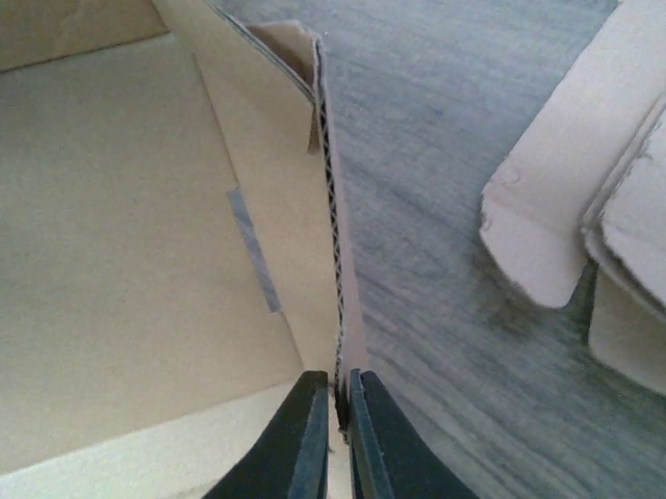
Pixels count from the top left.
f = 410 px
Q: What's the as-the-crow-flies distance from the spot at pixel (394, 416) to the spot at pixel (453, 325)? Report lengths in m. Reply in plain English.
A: In the real scene, the spot at pixel (394, 416) and the spot at pixel (453, 325) are separated by 0.12 metres, point to point.
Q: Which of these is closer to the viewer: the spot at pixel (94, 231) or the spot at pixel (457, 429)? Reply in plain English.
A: Of the spot at pixel (94, 231) and the spot at pixel (457, 429), the camera is closer to the spot at pixel (94, 231).
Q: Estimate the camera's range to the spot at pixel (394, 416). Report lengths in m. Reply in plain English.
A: As far as I can tell, the spot at pixel (394, 416) is 0.07 metres from the camera.
